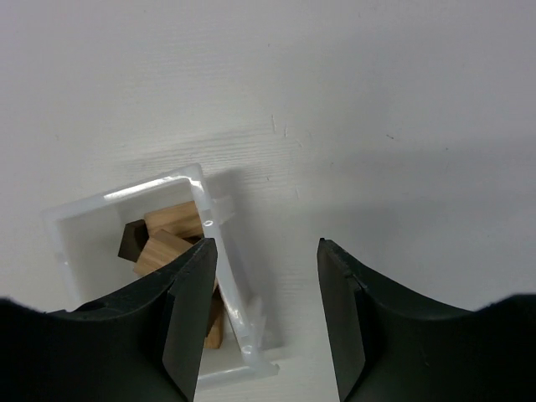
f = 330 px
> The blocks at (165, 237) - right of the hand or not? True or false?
false
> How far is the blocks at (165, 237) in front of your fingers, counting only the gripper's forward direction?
About 0.064 metres along the axis.
